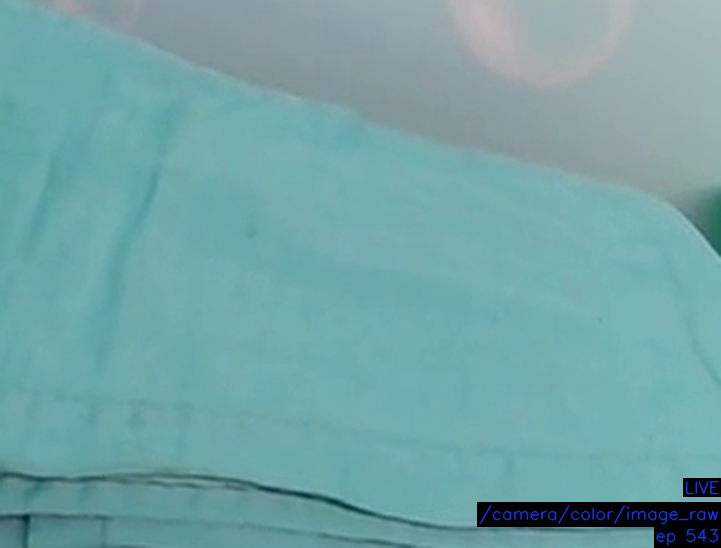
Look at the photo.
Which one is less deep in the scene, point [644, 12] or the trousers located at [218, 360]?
The trousers located at [218, 360]

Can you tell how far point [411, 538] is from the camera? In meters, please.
Approximately 0.20 m

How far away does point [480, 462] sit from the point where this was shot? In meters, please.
Approximately 0.22 m

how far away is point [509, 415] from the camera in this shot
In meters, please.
Approximately 0.24 m

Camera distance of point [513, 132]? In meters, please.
Approximately 0.49 m

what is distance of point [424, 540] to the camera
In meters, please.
Approximately 0.20 m

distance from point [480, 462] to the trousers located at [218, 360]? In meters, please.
Approximately 0.07 m

